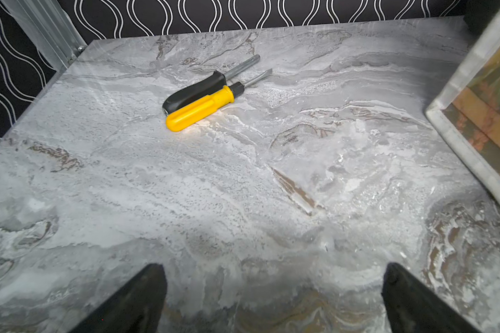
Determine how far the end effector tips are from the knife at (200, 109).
0.185 meters
